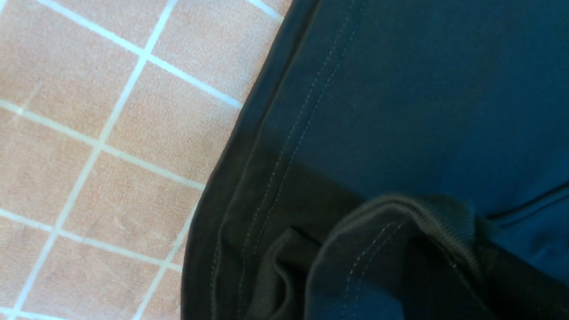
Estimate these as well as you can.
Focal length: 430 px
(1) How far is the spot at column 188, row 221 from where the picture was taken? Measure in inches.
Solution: Approximately 7.5 in.
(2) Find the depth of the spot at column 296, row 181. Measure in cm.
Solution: The camera is 20.2 cm from the spot at column 296, row 181.
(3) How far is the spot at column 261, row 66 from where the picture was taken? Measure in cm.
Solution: 18.0 cm.
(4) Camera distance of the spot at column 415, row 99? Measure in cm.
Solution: 20.8 cm from the camera.
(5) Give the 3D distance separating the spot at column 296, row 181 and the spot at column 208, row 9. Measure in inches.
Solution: I get 3.3 in.
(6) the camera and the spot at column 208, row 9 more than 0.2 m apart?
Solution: Nope.
